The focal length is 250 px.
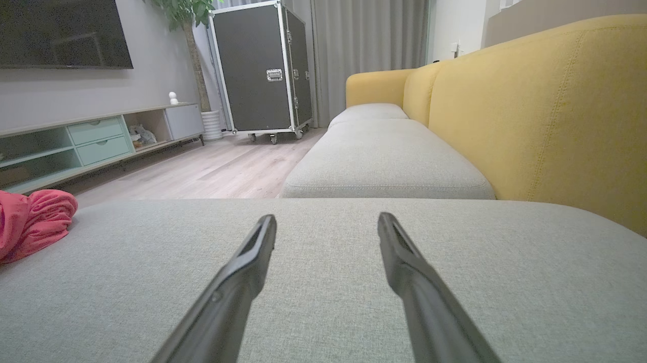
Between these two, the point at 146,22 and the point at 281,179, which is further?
the point at 146,22

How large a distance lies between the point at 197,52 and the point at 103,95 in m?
1.281

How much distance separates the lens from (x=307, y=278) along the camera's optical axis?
263mm

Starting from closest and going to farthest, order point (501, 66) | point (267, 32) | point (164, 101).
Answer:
point (501, 66)
point (267, 32)
point (164, 101)

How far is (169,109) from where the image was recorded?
2.522m

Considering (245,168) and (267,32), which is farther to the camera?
(267,32)

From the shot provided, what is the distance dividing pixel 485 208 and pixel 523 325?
0.253m

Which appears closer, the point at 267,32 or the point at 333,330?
the point at 333,330

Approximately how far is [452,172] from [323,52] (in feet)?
10.768

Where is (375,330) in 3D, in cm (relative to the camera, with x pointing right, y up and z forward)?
(4.4, -12.8, 20.4)

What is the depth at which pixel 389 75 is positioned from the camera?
2675 mm

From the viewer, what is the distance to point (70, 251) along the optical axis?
0.353 m

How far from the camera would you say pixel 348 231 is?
347mm

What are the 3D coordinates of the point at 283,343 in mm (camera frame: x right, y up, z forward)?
(-34, -136, 199)

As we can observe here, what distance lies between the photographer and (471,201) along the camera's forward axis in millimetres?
462

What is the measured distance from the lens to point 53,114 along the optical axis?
1.840 m

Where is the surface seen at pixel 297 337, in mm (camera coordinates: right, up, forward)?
(-22, -133, 202)

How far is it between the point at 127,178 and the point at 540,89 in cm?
254.0

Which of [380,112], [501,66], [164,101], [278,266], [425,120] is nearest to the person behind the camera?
[278,266]

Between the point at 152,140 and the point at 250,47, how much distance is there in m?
1.335

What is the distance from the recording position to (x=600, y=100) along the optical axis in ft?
1.476

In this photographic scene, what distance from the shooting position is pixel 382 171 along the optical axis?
0.678 meters

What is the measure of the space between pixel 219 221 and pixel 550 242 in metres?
0.470
